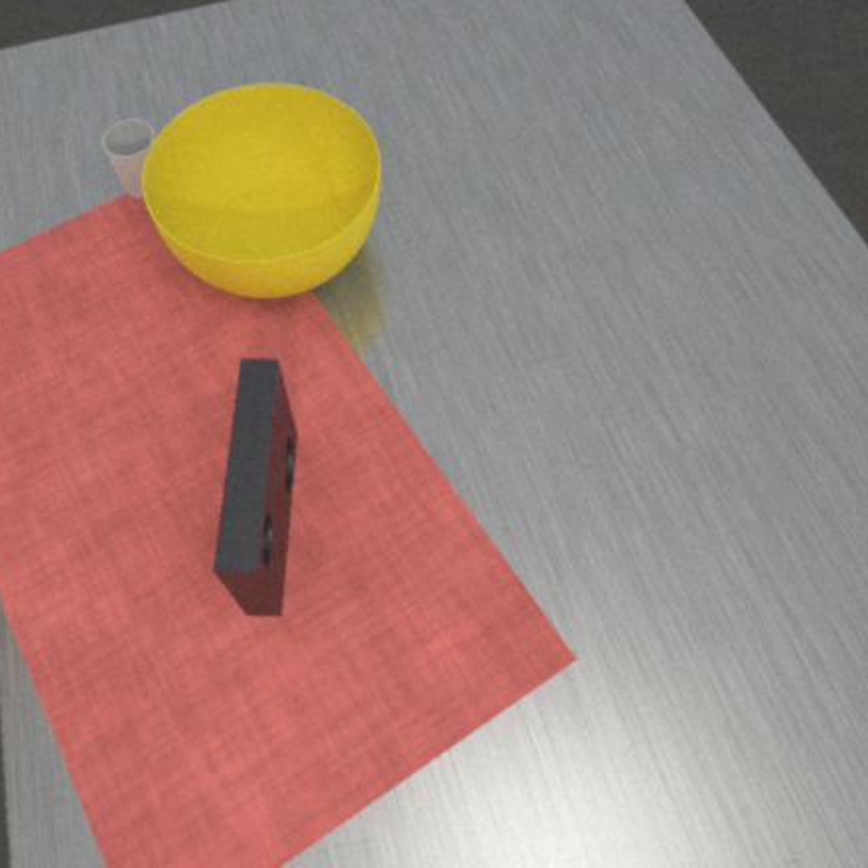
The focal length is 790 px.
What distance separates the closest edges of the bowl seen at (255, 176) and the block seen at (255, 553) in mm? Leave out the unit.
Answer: 84
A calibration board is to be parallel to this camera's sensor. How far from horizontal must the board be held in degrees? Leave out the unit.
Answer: 25
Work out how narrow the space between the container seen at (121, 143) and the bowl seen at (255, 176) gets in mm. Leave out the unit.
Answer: 28
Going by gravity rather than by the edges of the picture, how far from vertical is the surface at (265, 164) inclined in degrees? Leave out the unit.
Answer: 38
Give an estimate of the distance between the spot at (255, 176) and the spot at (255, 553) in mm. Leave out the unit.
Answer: 352
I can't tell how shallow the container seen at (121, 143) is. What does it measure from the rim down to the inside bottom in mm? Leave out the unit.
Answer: 46
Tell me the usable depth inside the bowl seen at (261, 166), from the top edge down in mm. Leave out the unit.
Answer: 75
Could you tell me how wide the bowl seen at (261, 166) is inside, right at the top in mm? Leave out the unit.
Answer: 163
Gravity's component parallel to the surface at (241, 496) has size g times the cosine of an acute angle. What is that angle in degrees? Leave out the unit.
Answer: 90
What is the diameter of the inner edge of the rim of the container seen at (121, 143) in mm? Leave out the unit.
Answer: 38
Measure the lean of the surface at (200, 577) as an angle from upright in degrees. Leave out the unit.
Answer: 90
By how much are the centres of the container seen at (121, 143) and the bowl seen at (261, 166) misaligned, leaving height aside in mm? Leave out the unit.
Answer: 128
